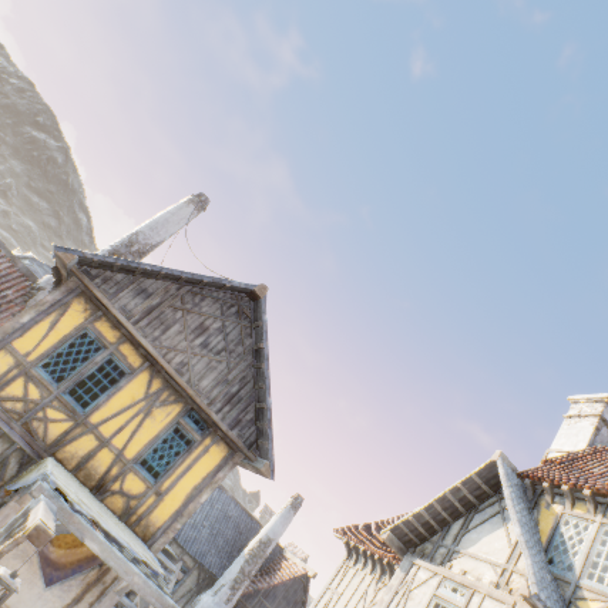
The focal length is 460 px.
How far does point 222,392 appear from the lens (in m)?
11.4

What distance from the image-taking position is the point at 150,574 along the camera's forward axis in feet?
26.6

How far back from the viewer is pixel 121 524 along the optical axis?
9.53m

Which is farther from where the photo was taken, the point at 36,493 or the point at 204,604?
the point at 204,604

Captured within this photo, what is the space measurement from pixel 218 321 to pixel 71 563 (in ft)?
19.3

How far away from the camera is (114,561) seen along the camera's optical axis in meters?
7.29

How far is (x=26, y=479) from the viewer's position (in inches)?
347

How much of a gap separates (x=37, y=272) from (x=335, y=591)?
18.5 metres

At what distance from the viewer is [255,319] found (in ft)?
39.1

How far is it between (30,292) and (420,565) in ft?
44.5

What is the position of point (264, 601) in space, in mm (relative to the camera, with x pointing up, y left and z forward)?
(-13894, 1822, 21383)

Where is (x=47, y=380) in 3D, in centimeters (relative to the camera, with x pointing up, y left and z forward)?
(-166, 548, 1004)

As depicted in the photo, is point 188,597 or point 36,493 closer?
point 36,493

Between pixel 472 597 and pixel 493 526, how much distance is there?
75.0 inches

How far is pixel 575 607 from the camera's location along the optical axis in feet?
27.6

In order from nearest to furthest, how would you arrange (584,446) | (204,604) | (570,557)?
(570,557), (584,446), (204,604)

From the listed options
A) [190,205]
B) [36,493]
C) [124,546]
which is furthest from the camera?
[190,205]

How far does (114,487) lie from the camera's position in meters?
10.3

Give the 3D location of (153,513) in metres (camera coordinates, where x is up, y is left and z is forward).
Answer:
(-4.76, 3.40, 10.50)

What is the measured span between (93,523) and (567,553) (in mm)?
9268

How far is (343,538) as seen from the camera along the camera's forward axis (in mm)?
16107

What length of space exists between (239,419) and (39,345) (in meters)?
4.77

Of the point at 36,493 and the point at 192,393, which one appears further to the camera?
the point at 192,393
